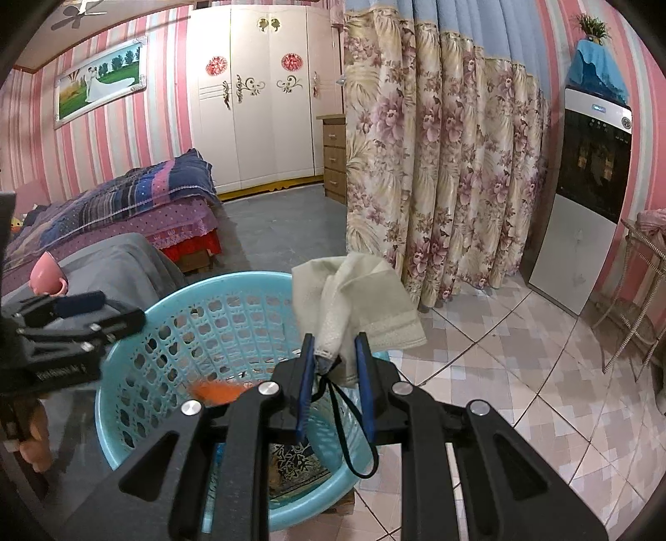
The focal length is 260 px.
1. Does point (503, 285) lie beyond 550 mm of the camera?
Yep.
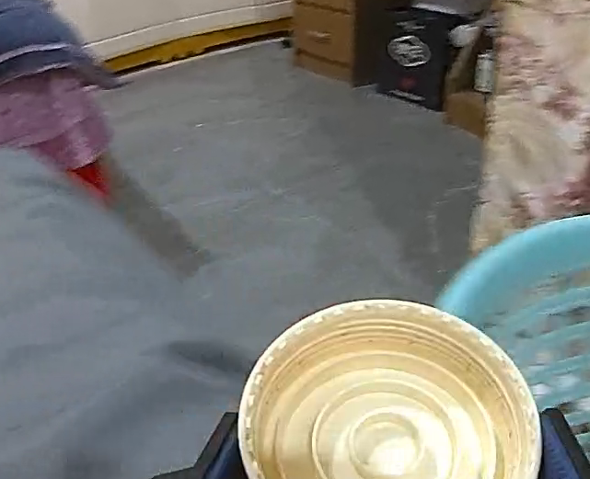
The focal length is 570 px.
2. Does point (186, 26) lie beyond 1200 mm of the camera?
Yep.
